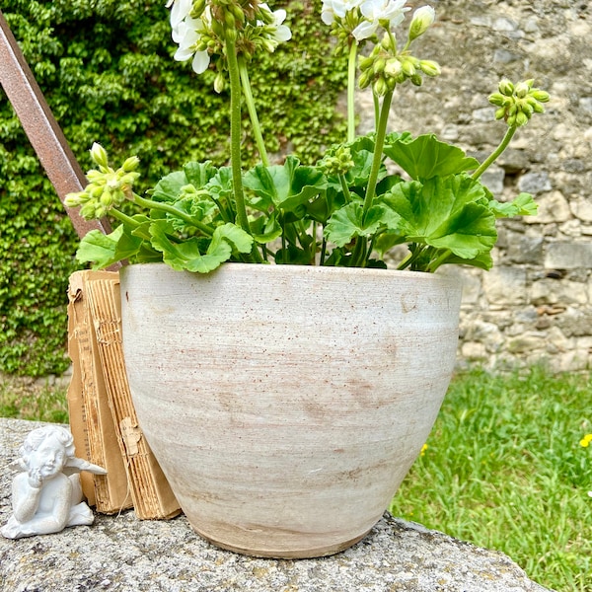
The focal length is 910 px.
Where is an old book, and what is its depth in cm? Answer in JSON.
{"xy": [92, 403], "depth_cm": 77.4}
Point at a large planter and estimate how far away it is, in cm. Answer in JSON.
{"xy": [287, 394], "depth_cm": 62.5}
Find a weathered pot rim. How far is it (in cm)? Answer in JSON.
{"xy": [303, 270], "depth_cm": 62.2}
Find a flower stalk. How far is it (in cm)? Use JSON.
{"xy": [236, 132], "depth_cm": 62.4}
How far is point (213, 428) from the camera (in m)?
0.638
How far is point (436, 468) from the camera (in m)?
1.152
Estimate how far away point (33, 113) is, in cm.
84.3
